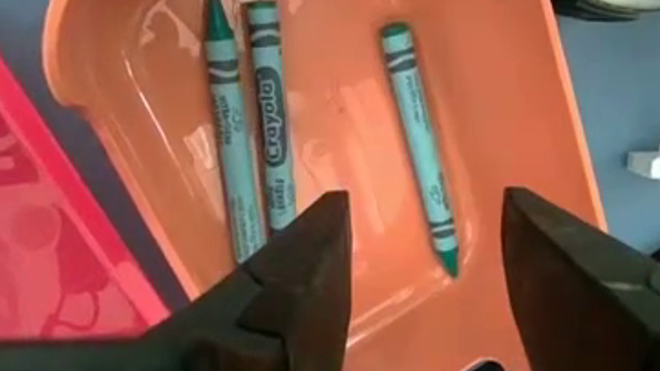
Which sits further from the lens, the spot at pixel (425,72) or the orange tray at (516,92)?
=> spot at pixel (425,72)
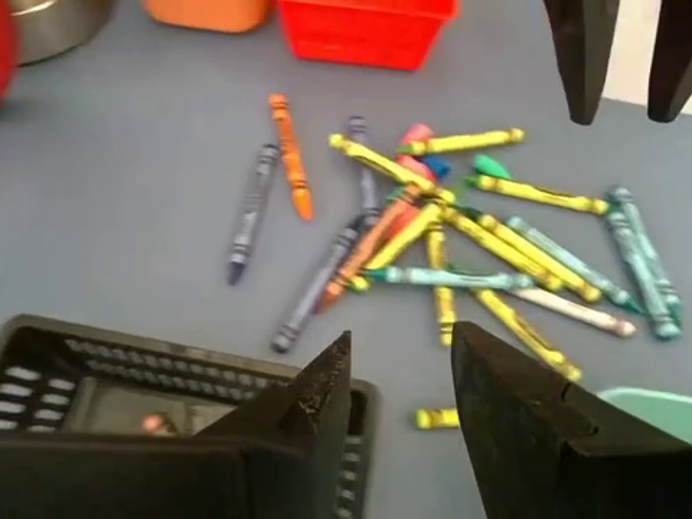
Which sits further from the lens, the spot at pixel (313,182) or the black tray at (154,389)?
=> spot at pixel (313,182)
